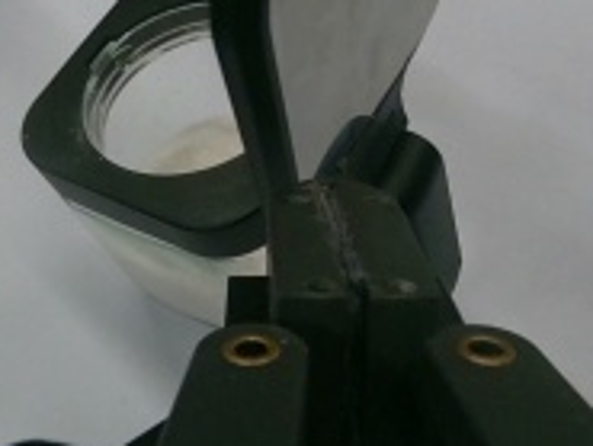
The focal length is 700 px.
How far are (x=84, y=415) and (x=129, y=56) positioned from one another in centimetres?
11.3

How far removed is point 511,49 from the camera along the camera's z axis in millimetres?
261

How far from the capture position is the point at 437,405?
70mm

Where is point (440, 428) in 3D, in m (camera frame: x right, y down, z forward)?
(0.014, 0.020, 0.070)

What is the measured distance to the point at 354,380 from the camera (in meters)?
0.082

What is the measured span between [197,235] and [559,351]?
11.5 centimetres

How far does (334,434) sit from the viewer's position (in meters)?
0.081

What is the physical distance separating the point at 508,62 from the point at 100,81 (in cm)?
15.2

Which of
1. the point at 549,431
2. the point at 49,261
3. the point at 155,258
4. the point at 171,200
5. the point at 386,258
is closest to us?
the point at 549,431

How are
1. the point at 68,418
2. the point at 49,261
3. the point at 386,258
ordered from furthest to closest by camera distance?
the point at 49,261 → the point at 68,418 → the point at 386,258

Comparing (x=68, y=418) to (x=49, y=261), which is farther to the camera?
(x=49, y=261)

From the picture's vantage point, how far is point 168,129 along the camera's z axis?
0.274m

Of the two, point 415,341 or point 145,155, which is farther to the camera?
point 145,155

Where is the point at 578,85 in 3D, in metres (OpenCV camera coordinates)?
(0.099, -0.049, 0.247)

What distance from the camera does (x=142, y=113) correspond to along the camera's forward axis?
0.281 metres

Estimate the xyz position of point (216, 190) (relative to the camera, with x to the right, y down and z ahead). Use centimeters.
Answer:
(-1.7, -0.7, 15.0)

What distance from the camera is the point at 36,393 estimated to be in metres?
0.227

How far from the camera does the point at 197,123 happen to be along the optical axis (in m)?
0.271

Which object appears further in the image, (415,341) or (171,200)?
(171,200)

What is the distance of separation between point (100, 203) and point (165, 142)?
112 mm

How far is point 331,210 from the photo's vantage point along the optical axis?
10.5cm

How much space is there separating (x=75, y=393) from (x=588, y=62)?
0.210 meters
